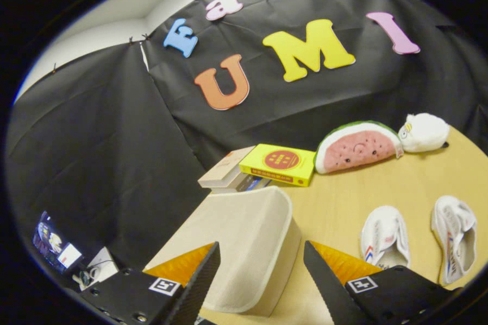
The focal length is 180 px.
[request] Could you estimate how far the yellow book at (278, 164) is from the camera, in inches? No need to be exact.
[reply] Roughly 24 inches
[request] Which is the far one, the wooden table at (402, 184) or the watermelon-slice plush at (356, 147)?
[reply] The watermelon-slice plush
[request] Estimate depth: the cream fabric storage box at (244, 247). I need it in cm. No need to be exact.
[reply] Roughly 23 centimeters
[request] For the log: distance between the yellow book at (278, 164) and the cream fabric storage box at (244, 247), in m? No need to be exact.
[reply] Roughly 0.42 meters
